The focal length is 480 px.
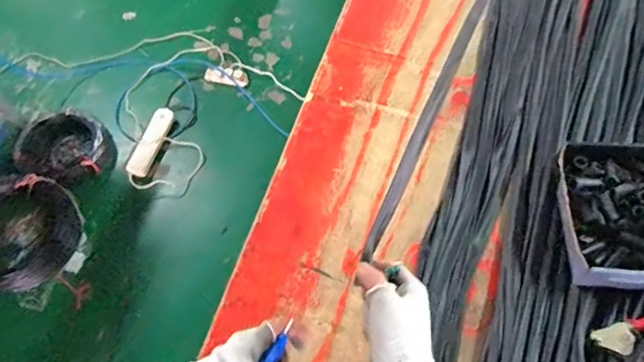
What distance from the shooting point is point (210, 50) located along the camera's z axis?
2.053 metres

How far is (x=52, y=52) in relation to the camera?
208.2cm

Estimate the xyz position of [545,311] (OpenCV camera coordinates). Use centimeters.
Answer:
(36.9, 21.5, 79.6)

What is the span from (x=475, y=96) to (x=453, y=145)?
14.1cm

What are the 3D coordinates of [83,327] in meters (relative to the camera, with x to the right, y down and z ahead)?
(-0.765, 0.468, 1.545)

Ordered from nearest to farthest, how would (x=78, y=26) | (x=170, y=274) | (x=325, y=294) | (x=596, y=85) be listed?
(x=325, y=294), (x=596, y=85), (x=170, y=274), (x=78, y=26)

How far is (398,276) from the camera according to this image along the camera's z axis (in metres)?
0.538

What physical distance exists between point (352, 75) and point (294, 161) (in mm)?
267

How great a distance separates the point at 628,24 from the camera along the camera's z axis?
112.5 cm

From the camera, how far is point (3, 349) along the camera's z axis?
59.14 inches

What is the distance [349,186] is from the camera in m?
0.952

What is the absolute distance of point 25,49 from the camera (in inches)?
82.06

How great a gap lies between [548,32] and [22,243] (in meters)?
1.724

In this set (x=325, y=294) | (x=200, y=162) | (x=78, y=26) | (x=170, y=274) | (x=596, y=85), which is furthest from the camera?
(x=78, y=26)

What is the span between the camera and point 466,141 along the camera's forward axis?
0.998m

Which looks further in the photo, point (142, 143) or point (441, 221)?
point (142, 143)

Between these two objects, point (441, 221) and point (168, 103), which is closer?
point (441, 221)

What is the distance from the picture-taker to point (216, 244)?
66.87 inches

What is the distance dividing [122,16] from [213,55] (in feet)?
1.690

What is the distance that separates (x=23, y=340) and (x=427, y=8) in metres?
1.548

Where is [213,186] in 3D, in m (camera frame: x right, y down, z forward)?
(-0.402, 0.019, 1.784)

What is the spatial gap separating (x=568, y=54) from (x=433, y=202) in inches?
19.70

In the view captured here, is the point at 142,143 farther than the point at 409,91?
Yes
